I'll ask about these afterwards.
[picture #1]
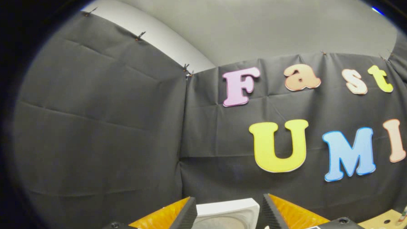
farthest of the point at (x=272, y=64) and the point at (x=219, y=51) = point at (x=219, y=51)
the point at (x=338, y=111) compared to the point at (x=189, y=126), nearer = point at (x=338, y=111)
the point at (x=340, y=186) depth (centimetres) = 40.9
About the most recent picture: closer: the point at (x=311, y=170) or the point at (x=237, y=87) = point at (x=311, y=170)
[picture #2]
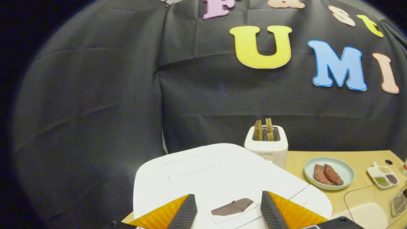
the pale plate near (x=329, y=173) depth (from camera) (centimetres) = 31.9
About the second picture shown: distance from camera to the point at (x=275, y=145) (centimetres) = 39.9
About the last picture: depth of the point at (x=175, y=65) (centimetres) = 93.9
